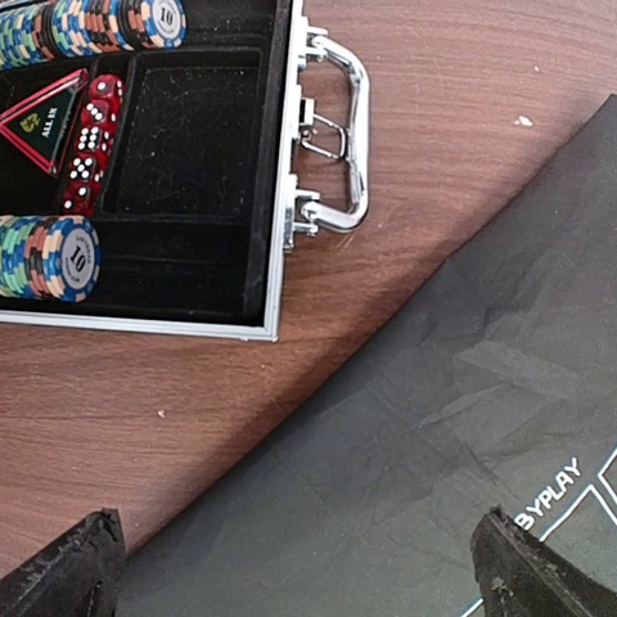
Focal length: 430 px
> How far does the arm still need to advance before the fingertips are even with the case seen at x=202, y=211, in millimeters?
141 mm.
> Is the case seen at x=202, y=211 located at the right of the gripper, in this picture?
No.
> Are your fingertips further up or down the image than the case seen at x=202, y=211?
Down.
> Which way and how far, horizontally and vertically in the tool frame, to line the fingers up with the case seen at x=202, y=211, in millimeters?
47 mm to the left, then 50 mm up.
